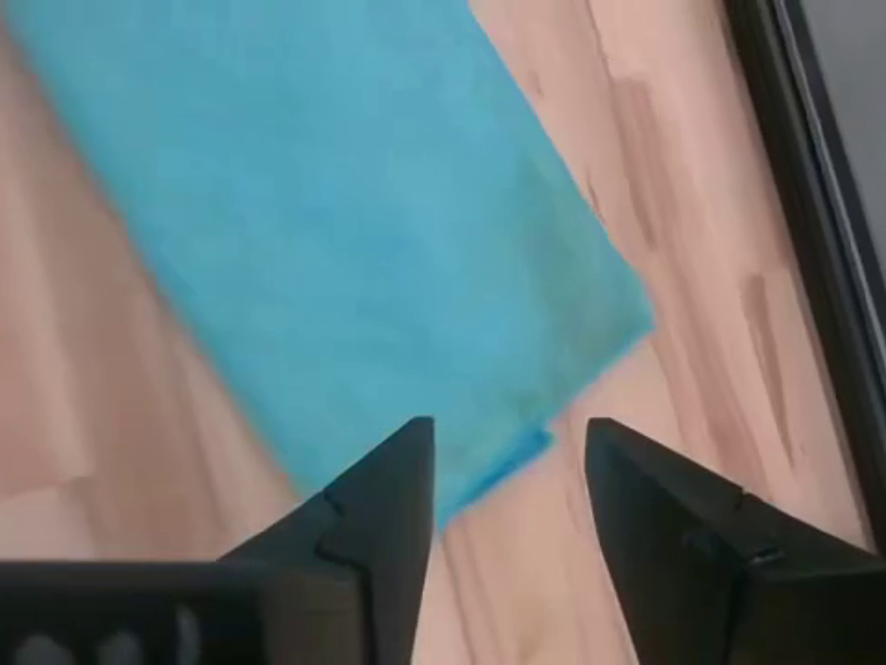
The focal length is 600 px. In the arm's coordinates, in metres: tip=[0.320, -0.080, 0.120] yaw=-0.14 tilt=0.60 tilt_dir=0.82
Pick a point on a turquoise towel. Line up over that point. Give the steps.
Turquoise towel: at (397, 279)
Spot straight below the gripper: (355, 423)
Error right in the picture ≈ 0.017 m
Error up in the picture ≈ 0.059 m
Picture right, in the arm's axes = (cos(yaw), sin(yaw)) = (cos(-0.14), sin(-0.14)) = (0.990, -0.140)
Picture up, in the arm's axes = (-sin(yaw), cos(yaw)) = (0.140, 0.990)
Move = error right · picture right + error up · picture up = 0.017 · (0.990, -0.140) + 0.059 · (0.140, 0.990) = (0.025, 0.056) m
Goal = tip + move = (0.320, -0.080) + (0.025, 0.056) = (0.345, -0.024) m
Distance to move = √(0.025² + 0.056²) = 0.061 m
Lined up before moving (within 0.02 m)? 0.061 ≥ 0.02, so no
